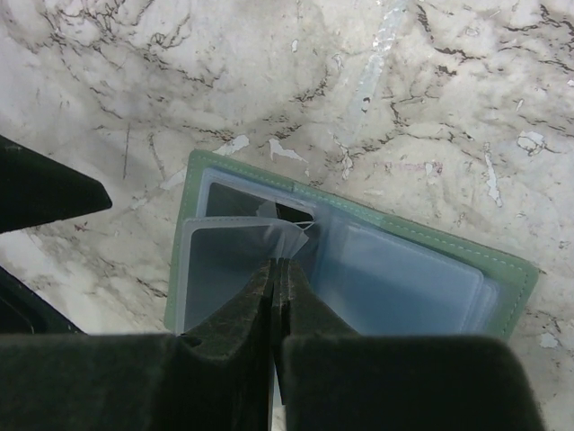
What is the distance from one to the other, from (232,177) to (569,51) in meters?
0.141

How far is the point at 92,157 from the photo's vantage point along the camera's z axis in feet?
0.778

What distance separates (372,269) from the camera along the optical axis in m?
0.162

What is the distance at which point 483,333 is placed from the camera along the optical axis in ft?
0.487

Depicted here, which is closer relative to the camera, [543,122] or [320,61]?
[543,122]

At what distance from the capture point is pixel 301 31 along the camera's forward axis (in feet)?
0.536

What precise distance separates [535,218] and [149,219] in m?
0.190

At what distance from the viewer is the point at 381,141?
156 millimetres

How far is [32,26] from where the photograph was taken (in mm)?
241

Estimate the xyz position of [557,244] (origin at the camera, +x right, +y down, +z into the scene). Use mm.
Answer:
(96, 10, 134)

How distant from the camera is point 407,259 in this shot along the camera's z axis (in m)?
0.155

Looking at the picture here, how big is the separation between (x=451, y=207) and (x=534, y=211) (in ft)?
0.092

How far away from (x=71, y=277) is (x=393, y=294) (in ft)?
0.729

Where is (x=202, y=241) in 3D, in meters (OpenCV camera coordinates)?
(-0.034, 0.010, 0.156)

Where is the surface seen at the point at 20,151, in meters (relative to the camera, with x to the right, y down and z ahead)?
(-0.100, -0.024, 0.148)

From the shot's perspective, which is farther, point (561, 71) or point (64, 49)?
point (64, 49)

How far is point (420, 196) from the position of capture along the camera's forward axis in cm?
15.3

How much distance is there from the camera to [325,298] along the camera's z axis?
0.565 feet

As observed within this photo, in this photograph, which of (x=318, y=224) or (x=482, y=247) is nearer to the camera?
(x=482, y=247)

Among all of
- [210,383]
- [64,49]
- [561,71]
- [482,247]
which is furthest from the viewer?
[64,49]

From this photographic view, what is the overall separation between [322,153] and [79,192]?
0.102 meters

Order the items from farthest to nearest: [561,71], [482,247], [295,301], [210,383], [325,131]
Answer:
[325,131] → [482,247] → [561,71] → [295,301] → [210,383]
